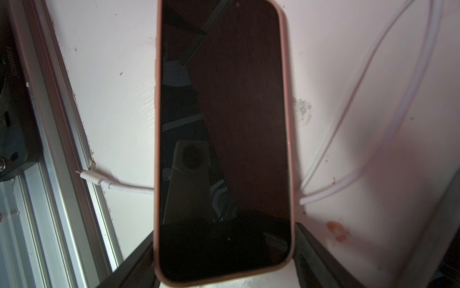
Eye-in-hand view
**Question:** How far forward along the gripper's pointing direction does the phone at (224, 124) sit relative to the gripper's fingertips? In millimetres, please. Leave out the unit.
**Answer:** 26

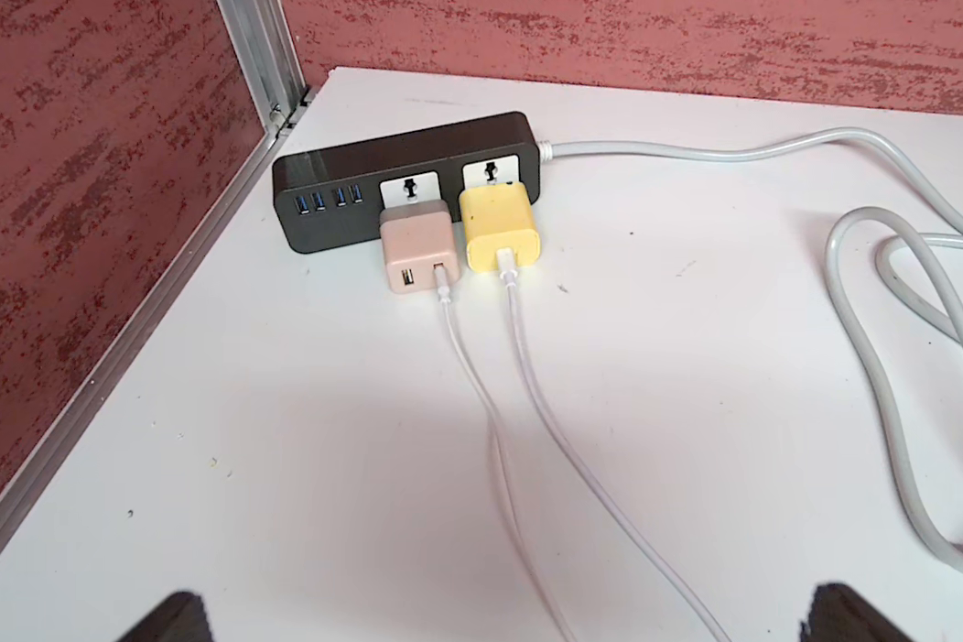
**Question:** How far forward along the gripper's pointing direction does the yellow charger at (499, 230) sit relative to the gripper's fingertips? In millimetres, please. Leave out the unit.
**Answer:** 257

